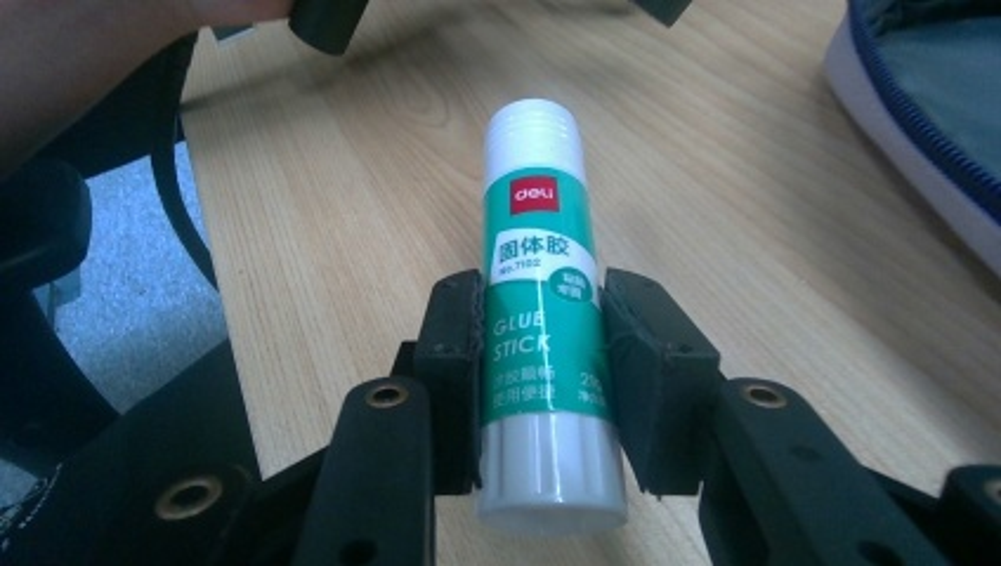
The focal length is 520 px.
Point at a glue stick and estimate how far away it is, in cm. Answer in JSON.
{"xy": [551, 461], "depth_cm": 7.5}
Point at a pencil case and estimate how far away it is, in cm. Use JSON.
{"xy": [912, 62], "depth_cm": 16.6}
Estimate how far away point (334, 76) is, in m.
0.239
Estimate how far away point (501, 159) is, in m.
0.130
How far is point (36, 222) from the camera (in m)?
0.245
